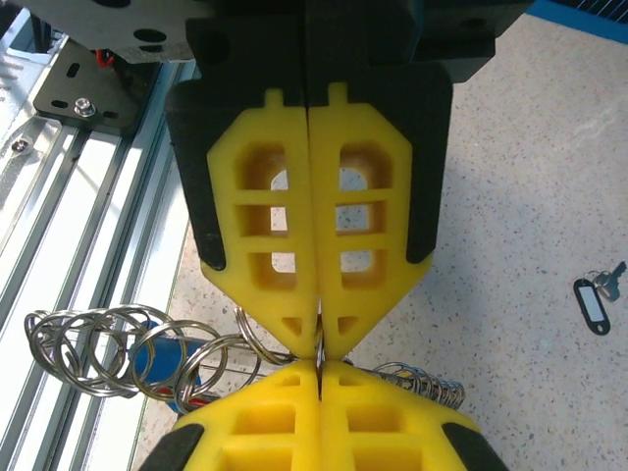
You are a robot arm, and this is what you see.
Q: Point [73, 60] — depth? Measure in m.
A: About 0.296 meters.
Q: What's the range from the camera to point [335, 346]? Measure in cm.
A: Somewhere near 9.3 centimeters.
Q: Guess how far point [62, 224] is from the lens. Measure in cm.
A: Estimated at 25.0 centimeters.
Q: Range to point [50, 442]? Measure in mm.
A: Depth: 201 millimeters.
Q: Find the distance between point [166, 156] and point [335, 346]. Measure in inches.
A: About 10.0 inches.
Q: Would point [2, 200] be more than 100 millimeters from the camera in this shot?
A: yes
